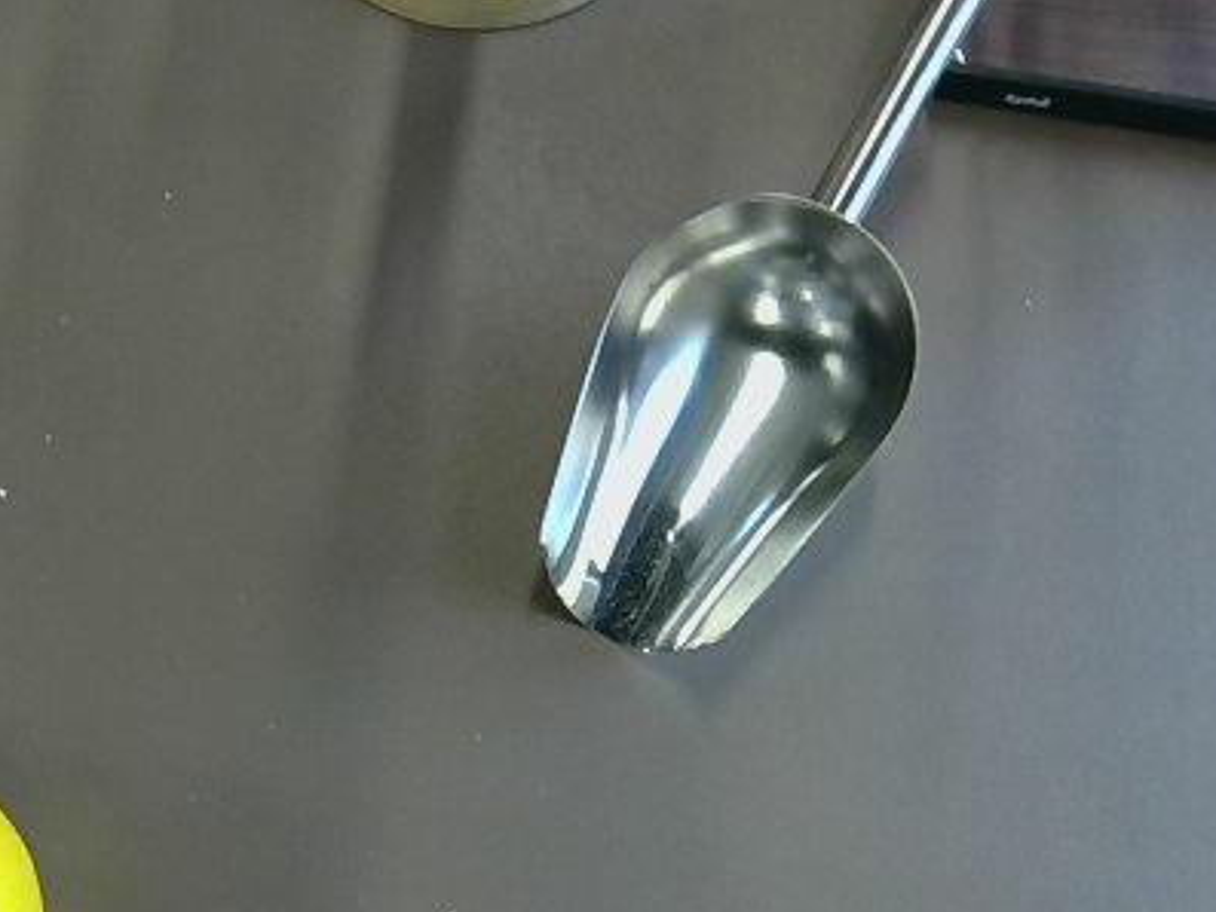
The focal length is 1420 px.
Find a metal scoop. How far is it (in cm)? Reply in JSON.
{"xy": [727, 433], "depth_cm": 45.1}
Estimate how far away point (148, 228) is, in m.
0.491
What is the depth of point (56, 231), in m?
0.490
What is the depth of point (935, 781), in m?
0.458
